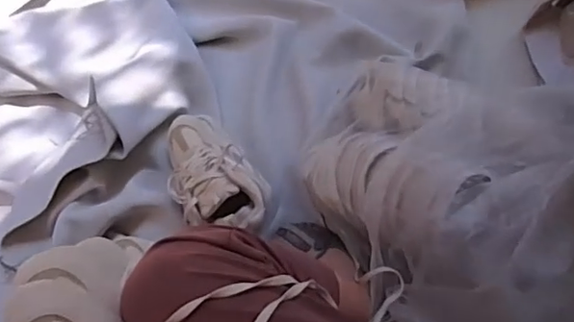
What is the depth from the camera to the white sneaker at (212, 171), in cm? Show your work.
Opposite edges: (199, 116), (199, 226)
Real size parallel to the image plane ≈ 17.6 cm
Size in the image = 226 - 116 = 110 px
Focal length ≈ 550 px
Depth = focal length × real size / size in the image = 550 × 17.6 / 110 = 88.0 cm
